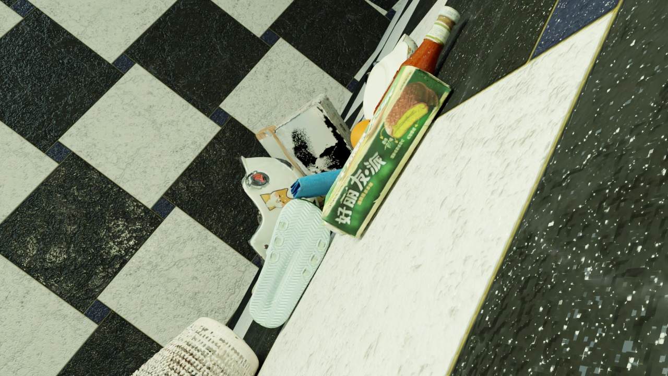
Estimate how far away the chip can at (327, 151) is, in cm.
127.6
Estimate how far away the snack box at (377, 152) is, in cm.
67.8
